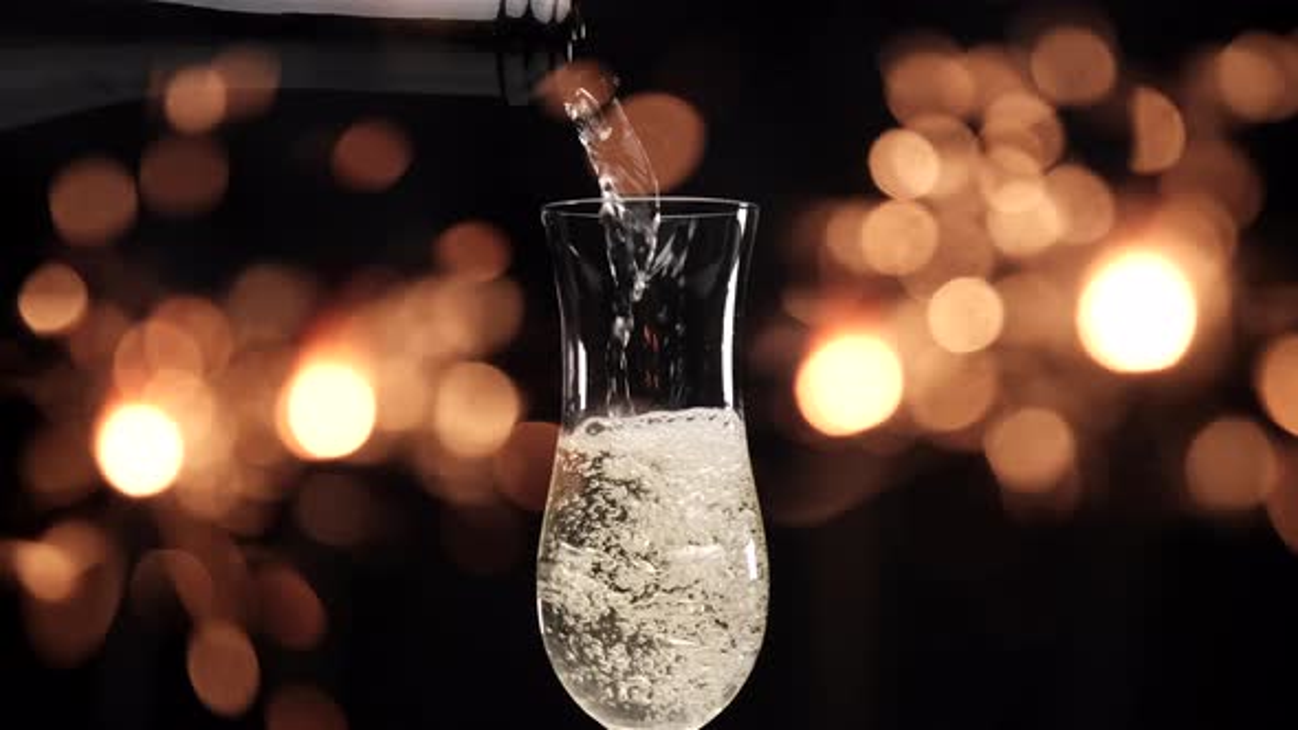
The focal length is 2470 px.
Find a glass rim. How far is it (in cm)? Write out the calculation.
Location: (663, 201)
Edges: (542, 207), (755, 205)
Apparent size = sqrt((755 - 542)**2 + (207 - 205)**2) = 213 px
Physical size ~ 5.8 cm
Distance from the camera = focal length * physical size / apparent size = 2470 * 5.8 / 213 = 67.3 cm
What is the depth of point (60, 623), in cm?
88.5
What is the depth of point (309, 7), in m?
0.63
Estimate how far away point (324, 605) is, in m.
0.91
